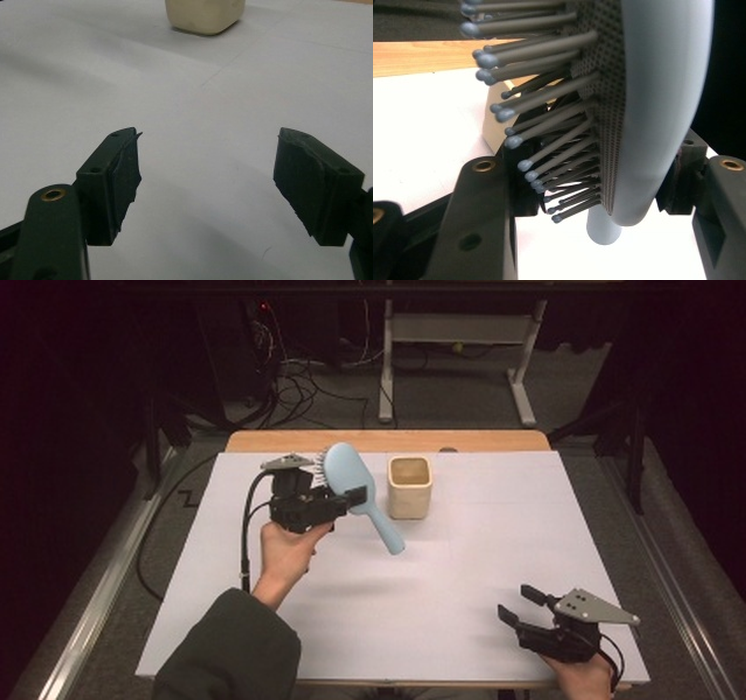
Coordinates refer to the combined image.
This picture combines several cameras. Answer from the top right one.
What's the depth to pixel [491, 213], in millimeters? About 62 millimeters from the camera.
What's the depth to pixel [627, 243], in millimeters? About 295 millimeters from the camera.
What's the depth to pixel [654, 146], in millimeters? About 60 millimeters from the camera.
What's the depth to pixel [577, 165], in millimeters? About 85 millimeters from the camera.
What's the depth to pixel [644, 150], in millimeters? About 62 millimeters from the camera.
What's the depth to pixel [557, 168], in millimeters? About 85 millimeters from the camera.
